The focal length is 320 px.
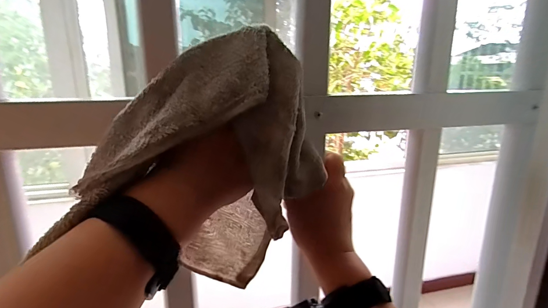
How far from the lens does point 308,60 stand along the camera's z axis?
0.994 ft

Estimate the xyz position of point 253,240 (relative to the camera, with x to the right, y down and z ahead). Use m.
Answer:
(-0.020, 0.083, 0.312)

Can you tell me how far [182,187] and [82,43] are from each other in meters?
1.548

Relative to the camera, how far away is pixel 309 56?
30.2cm

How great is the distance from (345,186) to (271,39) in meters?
0.154

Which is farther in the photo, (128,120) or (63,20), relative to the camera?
(63,20)

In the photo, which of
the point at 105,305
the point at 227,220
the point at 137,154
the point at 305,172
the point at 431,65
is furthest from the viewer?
the point at 431,65

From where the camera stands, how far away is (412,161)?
0.369m

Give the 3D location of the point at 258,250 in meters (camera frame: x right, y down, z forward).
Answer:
(-0.015, 0.097, 0.324)

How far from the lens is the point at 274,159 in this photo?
0.250m

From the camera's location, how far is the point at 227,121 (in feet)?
0.796

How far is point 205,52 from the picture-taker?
26.1 cm

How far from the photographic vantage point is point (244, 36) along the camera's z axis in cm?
27.1

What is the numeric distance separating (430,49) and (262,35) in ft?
0.609

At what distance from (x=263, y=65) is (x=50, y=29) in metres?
1.577

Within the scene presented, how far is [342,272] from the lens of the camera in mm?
282

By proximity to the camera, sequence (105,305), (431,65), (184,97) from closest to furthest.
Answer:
(105,305)
(184,97)
(431,65)

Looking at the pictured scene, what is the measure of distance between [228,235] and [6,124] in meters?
0.201

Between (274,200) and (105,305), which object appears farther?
(274,200)

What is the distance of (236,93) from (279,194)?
8.5 cm

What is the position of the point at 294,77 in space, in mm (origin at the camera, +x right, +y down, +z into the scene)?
(17, -65, 271)

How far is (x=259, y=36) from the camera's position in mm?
270

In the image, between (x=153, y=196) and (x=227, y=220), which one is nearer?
(x=153, y=196)
